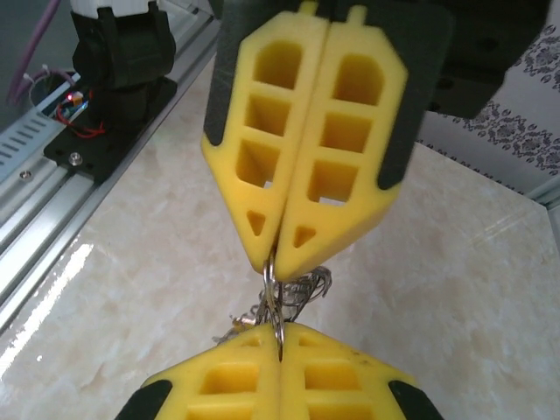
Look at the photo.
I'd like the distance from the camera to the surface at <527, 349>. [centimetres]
47.4

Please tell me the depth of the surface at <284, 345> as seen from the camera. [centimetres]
7.8

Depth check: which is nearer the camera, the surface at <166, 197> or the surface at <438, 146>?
surface at <166, 197>

